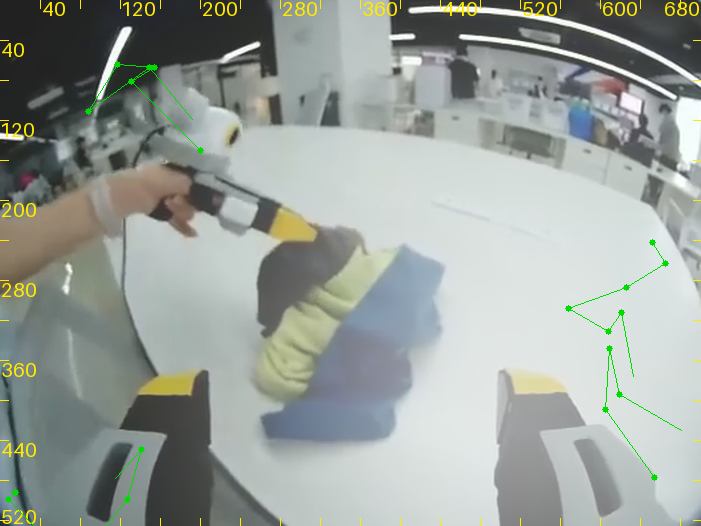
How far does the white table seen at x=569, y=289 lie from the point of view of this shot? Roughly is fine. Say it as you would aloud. Thirty-four centimetres.
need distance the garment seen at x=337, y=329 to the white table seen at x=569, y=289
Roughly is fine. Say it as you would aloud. Thirty-six centimetres.
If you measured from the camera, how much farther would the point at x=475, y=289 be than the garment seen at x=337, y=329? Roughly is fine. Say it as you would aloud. Twelve centimetres.
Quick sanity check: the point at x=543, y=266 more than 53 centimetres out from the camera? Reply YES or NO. NO.
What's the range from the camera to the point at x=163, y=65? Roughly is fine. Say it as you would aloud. Four hundred forty-five centimetres.
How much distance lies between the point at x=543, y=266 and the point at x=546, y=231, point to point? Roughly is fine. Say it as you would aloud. Fourteen centimetres.
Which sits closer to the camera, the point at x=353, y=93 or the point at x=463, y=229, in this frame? The point at x=463, y=229.
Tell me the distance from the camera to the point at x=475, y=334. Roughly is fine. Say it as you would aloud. Thirty centimetres.
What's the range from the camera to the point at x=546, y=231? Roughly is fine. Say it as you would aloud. Forty-seven centimetres.
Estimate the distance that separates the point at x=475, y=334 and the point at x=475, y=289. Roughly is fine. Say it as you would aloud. Eight centimetres.
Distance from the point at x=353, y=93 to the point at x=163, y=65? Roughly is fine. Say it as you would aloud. Five hundred seventy-nine centimetres.
